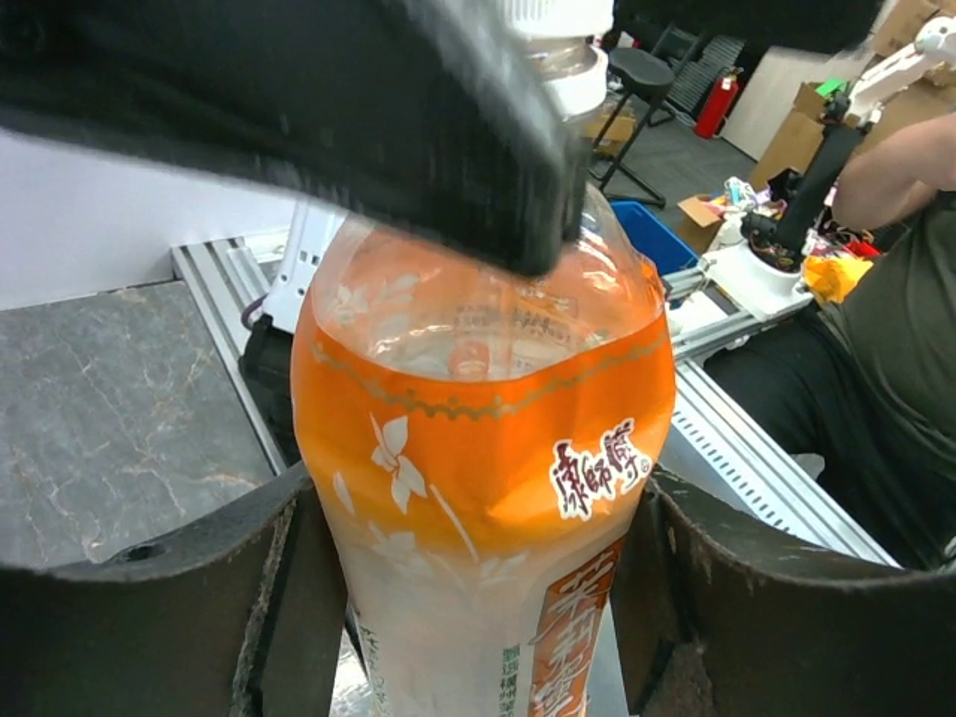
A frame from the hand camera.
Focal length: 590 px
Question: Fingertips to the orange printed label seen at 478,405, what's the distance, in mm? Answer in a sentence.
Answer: The orange printed label seen at 478,405 sits 72 mm from the gripper's fingertips.

